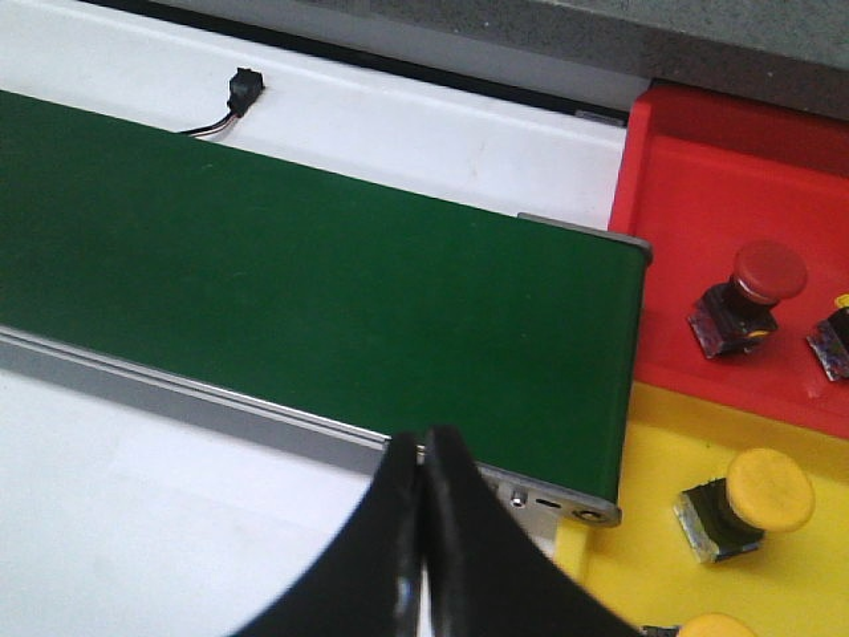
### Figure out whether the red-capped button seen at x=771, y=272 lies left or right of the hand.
Right

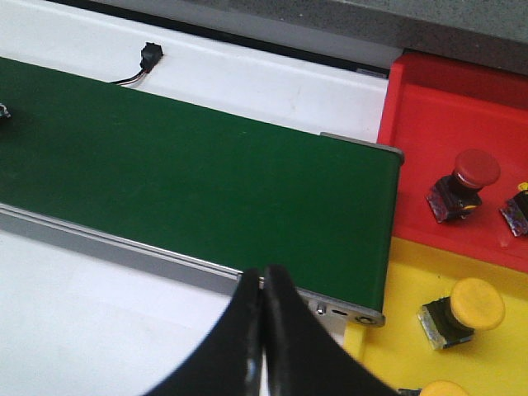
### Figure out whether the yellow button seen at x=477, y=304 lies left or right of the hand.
Right

